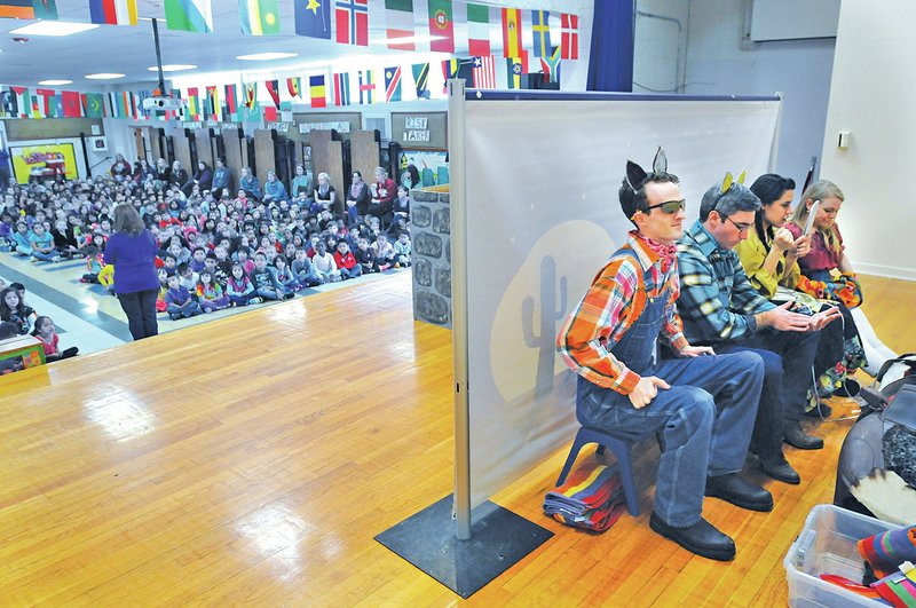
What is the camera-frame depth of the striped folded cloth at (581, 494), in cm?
235.7
